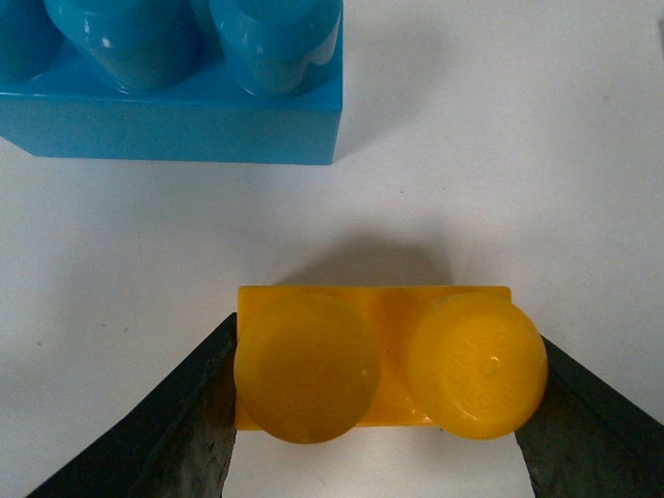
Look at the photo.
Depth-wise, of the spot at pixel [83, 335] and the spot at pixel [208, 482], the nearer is the spot at pixel [208, 482].
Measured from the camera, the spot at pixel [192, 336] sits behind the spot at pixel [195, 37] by 3.0 centimetres.
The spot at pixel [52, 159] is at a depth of 13.0 centimetres.
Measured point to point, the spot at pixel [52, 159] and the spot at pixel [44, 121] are 3.0 centimetres apart.
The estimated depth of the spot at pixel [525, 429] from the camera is 8.5 centimetres.
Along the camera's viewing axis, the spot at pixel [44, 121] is 10.4 centimetres out.
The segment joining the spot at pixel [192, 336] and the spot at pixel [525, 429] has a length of 9.1 centimetres.
